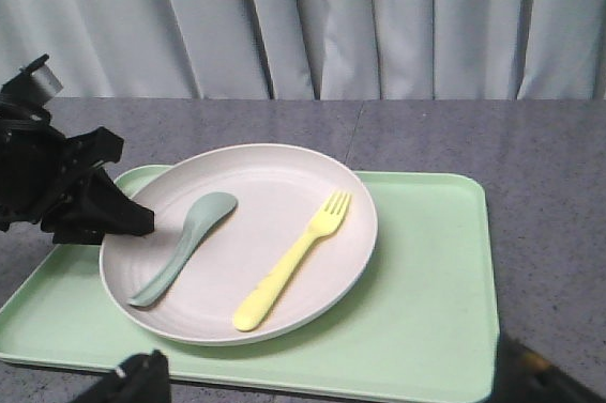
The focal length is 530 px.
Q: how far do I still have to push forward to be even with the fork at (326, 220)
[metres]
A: Depth-wise, along the approach, the fork lies in front of the fingers by 0.358 metres.
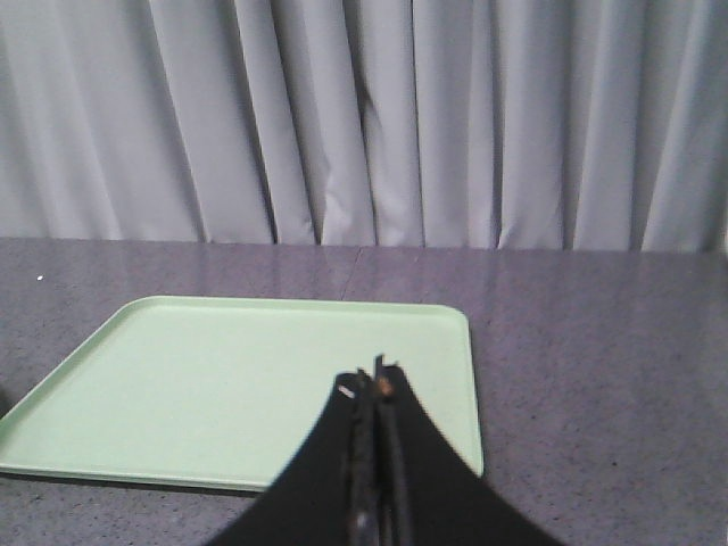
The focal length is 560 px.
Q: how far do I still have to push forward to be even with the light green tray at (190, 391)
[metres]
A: Depth-wise, along the approach, the light green tray lies in front of the fingers by 0.319 metres.
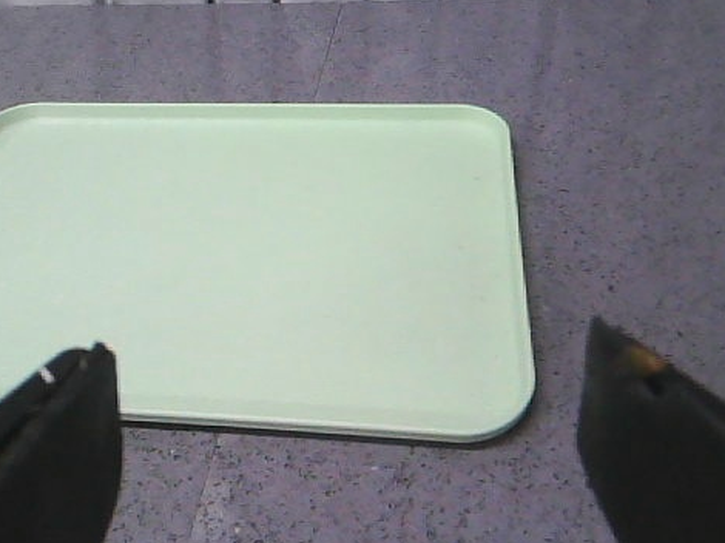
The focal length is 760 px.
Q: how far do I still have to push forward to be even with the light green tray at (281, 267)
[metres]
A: Depth-wise, along the approach, the light green tray lies in front of the fingers by 0.286 metres.
